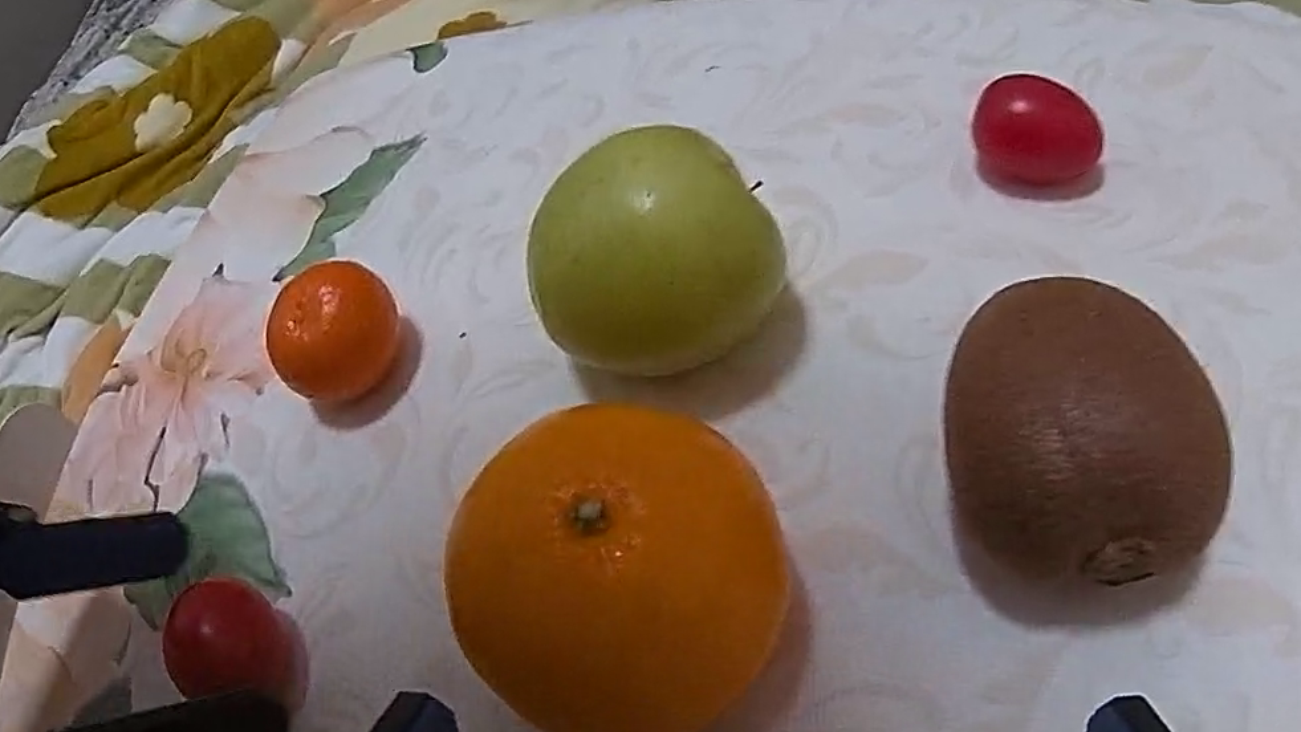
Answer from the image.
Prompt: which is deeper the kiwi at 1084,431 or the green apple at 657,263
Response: The green apple

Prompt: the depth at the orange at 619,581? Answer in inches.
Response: Approx. 4.5 in

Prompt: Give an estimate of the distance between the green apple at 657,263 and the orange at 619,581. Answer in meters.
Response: Approx. 0.066 m

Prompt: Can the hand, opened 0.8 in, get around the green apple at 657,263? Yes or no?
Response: No

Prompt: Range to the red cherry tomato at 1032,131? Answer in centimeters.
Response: Approx. 18.2 cm

